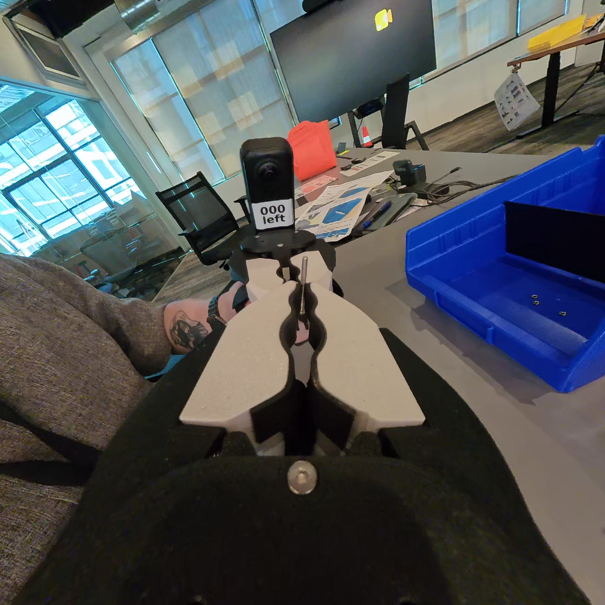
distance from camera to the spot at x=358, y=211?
~70.4 cm
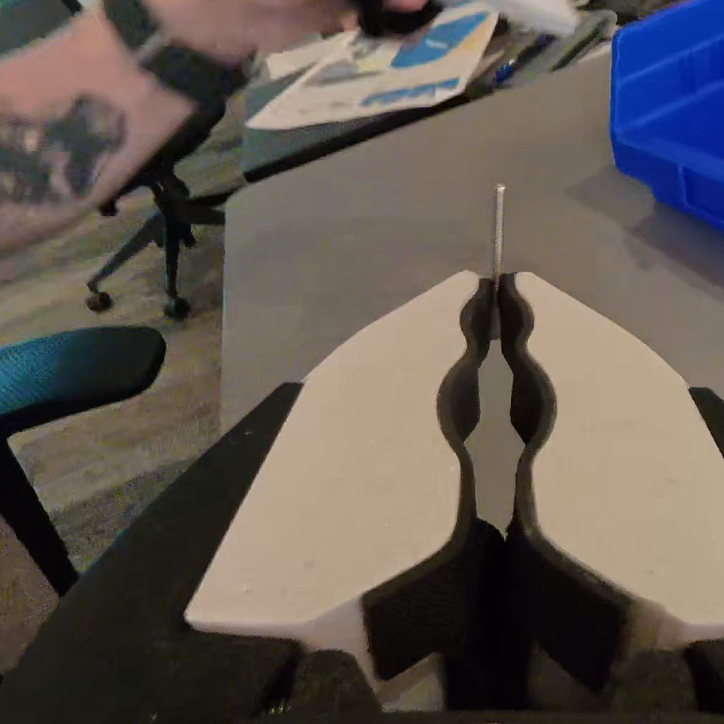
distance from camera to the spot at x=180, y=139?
~196.1 cm
